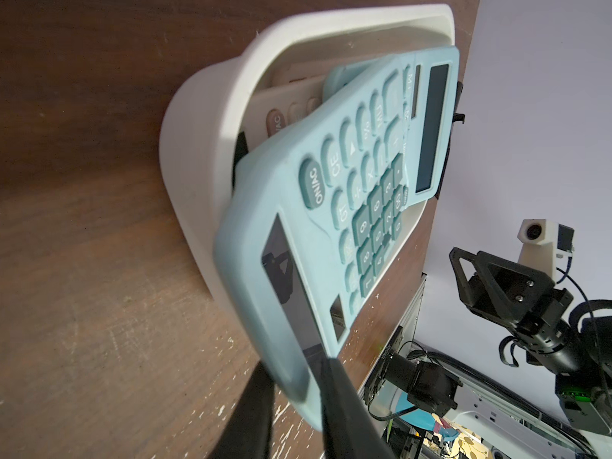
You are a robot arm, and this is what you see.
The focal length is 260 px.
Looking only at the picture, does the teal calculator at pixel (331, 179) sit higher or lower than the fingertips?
higher
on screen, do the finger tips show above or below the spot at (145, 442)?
above
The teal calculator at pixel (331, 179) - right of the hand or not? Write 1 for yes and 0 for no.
1
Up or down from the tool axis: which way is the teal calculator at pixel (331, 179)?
up
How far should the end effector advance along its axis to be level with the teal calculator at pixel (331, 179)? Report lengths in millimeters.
34
